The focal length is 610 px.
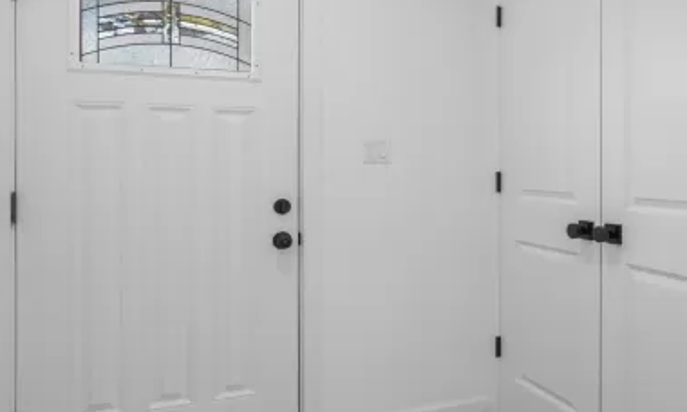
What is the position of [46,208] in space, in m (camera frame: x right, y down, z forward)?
(-1.04, 0.00, 2.34)

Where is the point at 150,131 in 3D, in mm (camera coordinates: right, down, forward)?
(-708, -291, 2402)

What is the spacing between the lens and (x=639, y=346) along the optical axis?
77.1 inches

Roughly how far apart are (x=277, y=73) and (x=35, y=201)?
0.98 meters

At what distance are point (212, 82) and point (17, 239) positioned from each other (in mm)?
869

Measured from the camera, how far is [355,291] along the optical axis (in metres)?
2.66

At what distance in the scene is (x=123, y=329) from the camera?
2.44 metres

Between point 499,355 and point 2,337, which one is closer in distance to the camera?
point 2,337

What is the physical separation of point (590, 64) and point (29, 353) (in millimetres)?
2244

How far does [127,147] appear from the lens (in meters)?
2.39

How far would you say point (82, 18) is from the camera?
2327mm

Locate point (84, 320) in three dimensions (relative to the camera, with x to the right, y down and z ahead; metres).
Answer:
(-0.92, 0.40, 2.41)

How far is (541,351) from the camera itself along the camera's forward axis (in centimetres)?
249

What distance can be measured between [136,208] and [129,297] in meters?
0.33

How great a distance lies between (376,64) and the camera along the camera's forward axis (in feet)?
8.60

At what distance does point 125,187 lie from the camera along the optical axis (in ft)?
7.88

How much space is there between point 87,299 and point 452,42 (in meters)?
1.81

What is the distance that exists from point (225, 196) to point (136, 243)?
1.17 feet

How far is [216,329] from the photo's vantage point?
2.54m

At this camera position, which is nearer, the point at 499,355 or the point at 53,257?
the point at 53,257
